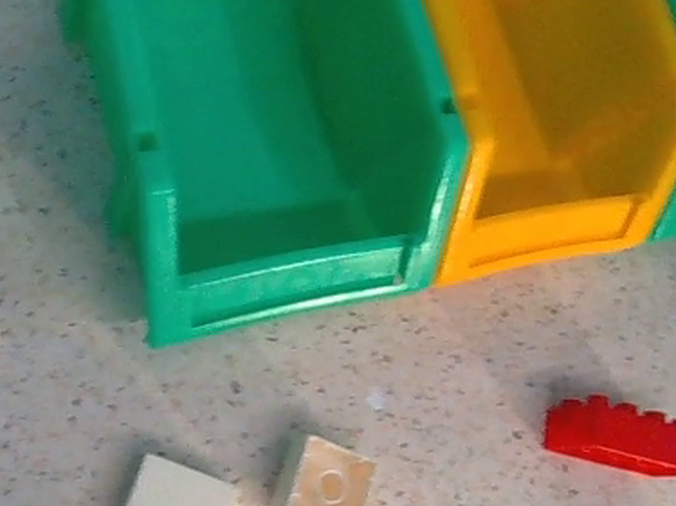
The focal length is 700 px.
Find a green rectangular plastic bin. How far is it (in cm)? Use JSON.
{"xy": [289, 141], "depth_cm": 31.9}
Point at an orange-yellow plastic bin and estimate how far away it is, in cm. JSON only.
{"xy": [572, 74], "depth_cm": 33.7}
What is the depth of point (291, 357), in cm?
30.0
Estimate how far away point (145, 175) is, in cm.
21.5
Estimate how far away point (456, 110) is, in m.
0.253
